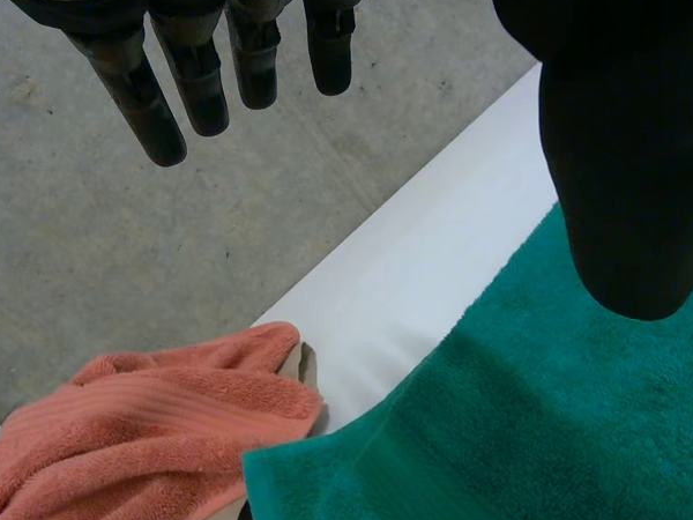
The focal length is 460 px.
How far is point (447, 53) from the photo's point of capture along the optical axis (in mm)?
706

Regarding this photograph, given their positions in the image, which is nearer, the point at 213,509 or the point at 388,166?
the point at 213,509

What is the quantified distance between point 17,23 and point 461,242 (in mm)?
571

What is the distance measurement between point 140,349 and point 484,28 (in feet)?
2.333

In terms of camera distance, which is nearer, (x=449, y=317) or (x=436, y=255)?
(x=449, y=317)

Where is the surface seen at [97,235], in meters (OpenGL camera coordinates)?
(-0.325, 0.032, -0.589)

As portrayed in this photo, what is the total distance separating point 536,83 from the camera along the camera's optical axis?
25.95 inches

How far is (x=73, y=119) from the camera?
56.4 centimetres

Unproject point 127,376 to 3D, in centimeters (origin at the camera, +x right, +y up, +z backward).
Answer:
(-15.1, -8.0, -30.9)

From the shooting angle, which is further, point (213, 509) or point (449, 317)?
point (449, 317)

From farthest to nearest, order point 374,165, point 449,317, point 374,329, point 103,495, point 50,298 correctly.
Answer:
1. point 374,165
2. point 50,298
3. point 374,329
4. point 449,317
5. point 103,495

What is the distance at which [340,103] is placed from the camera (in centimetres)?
66.5

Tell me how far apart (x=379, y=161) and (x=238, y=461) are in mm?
515

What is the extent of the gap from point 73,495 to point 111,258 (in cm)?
40.7

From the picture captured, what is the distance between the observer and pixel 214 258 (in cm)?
63.8

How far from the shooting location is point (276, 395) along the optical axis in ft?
1.046

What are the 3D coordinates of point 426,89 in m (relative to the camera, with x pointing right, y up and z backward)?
(0.124, 0.264, -0.704)

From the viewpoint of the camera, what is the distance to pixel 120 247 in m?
0.599

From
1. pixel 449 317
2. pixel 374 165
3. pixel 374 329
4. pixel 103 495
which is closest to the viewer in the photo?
pixel 103 495

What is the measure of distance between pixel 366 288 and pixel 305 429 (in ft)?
0.655

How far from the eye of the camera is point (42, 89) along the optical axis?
1.803 ft

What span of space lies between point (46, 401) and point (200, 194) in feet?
1.187

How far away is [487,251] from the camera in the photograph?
14.43 inches
